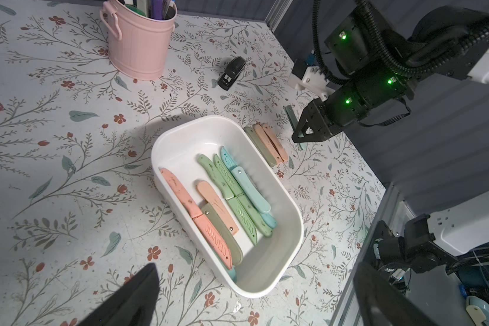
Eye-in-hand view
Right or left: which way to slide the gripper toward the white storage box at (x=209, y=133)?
left
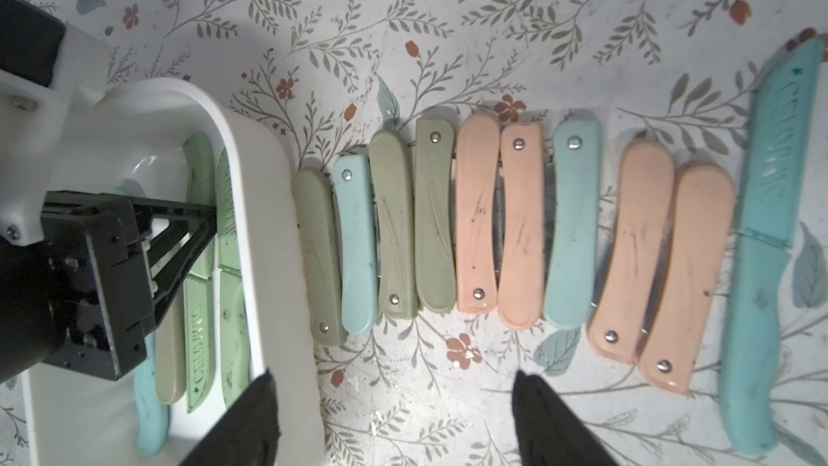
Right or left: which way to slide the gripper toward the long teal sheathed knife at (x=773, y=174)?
right
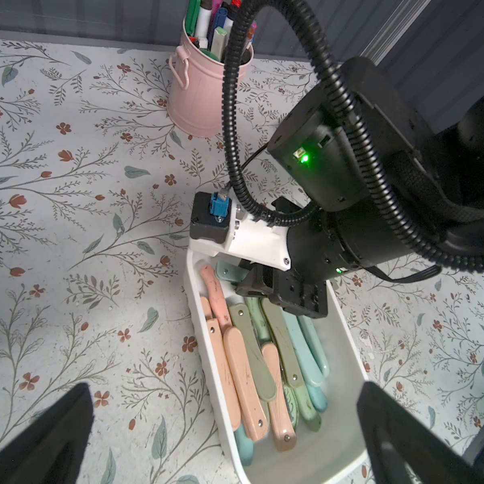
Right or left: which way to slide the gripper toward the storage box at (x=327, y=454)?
right
